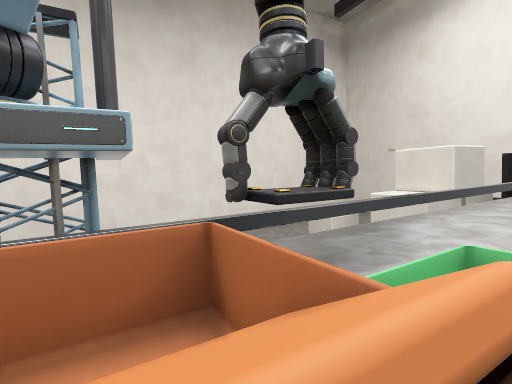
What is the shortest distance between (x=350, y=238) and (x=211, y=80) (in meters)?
5.082

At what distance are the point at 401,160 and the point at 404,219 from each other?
279.2 centimetres

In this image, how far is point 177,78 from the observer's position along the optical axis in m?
4.673

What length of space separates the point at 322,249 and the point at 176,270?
22.9 cm

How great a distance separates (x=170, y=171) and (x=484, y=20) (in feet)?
17.858

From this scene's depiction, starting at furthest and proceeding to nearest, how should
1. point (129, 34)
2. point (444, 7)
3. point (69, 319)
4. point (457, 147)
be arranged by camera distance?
point (444, 7) > point (129, 34) > point (457, 147) > point (69, 319)

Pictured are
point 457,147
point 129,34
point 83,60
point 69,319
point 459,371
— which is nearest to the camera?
point 459,371

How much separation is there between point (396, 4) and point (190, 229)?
6969 millimetres

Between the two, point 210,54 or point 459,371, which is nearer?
point 459,371

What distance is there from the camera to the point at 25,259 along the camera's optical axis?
150 millimetres

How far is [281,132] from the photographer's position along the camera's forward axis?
5756mm

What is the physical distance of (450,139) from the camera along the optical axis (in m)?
4.747

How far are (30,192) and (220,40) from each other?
3871 mm

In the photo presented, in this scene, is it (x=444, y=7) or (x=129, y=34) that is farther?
(x=444, y=7)

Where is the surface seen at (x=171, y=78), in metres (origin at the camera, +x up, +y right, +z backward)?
(1.891, -1.408, -4.624)

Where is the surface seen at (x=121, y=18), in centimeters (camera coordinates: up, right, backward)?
(264.3, -204.9, -422.7)

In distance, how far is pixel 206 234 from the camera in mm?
199

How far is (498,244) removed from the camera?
1.181ft

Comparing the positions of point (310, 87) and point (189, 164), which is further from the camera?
point (189, 164)

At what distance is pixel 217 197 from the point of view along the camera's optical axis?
511.0cm

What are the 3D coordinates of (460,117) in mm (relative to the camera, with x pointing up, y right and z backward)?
(1234, 3387, -4596)

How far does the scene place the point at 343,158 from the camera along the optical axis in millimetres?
360

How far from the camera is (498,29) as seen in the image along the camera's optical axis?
4098 millimetres
